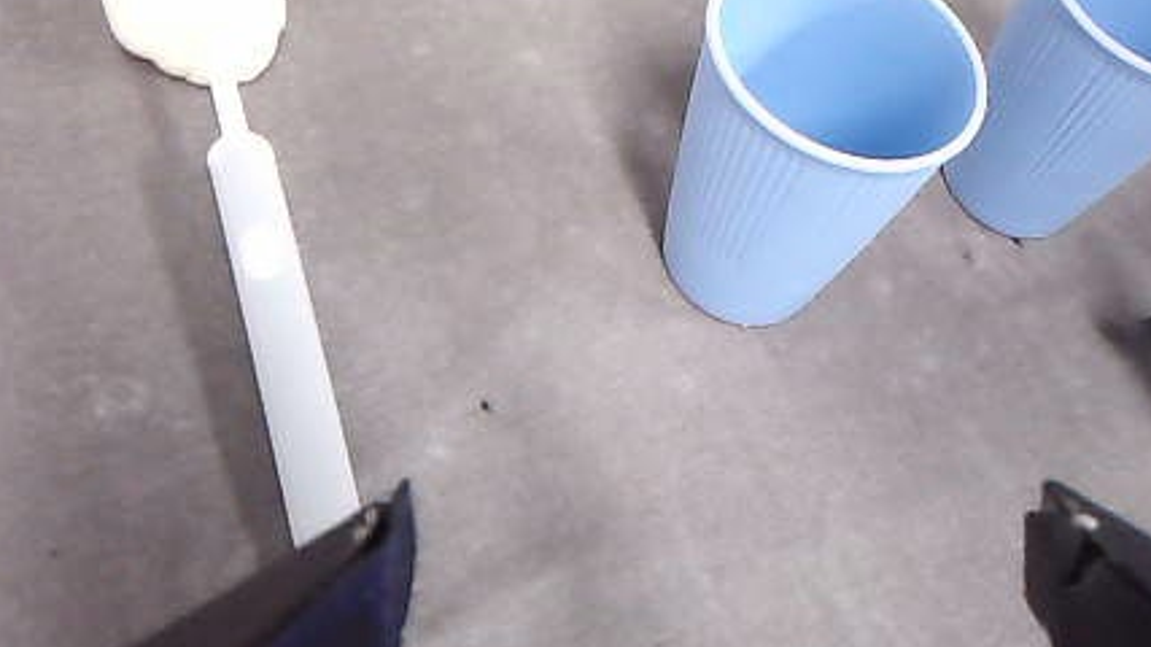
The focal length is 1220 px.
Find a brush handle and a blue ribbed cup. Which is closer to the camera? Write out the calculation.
Brush handle: pixel (300, 403), depth ≈ 33.7 cm
Blue ribbed cup: pixel (839, 84), depth ≈ 39.9 cm
Depths: 33.7 < 39.9
Answer: brush handle
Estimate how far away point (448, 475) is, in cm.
35.8
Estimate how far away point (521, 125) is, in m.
0.437
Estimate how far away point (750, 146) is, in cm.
33.2
